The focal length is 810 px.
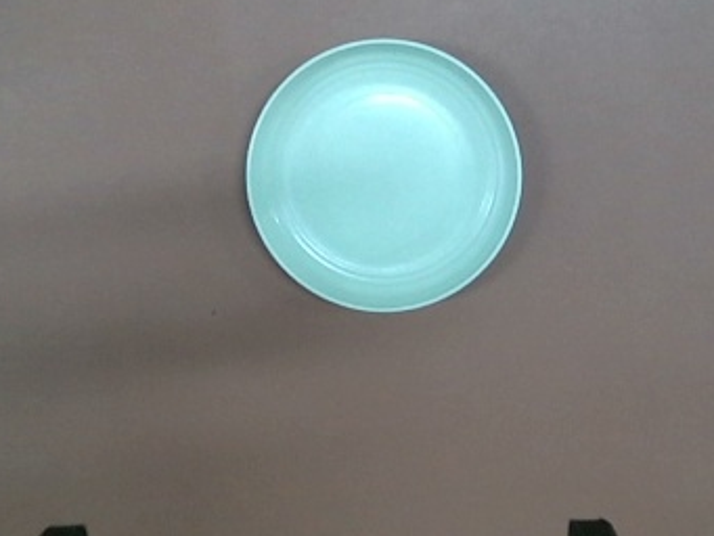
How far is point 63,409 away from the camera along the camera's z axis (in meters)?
0.659

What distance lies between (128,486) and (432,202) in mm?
341

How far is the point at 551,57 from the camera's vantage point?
0.575 metres

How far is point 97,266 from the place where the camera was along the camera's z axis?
629 millimetres

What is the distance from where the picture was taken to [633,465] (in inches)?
25.67

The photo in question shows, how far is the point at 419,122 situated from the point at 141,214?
222 millimetres

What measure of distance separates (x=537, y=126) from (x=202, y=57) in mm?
250

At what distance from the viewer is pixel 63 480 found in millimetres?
675

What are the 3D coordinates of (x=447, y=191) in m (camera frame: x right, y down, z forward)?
(0.067, -0.057, 0.596)

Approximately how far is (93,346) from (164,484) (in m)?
0.129

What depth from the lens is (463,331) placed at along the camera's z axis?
630 millimetres

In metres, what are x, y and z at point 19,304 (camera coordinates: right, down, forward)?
(-0.262, 0.028, 0.639)

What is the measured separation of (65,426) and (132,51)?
0.303m

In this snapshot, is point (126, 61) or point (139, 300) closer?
point (126, 61)

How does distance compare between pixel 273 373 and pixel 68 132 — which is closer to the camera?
pixel 68 132

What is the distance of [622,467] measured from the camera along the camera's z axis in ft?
2.142

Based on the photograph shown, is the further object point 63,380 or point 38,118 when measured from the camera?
point 63,380

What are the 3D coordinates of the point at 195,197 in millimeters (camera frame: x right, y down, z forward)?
(-121, -53, 613)

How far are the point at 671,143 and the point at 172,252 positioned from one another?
38.4 centimetres

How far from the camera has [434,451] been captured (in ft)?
2.150

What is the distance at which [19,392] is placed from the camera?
65.7 cm
